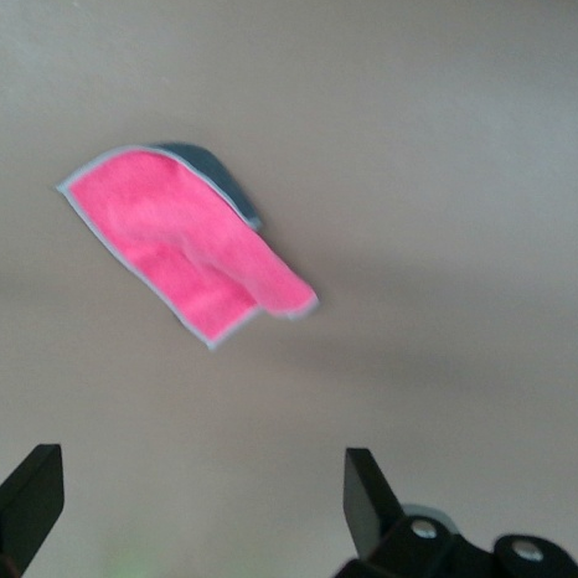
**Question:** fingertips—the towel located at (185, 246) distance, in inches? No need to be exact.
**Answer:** 14

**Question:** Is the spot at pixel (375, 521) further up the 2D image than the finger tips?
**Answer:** no

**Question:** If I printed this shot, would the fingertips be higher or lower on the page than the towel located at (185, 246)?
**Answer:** lower

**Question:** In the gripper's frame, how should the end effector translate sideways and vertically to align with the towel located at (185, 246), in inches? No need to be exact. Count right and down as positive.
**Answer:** (-2, -2)

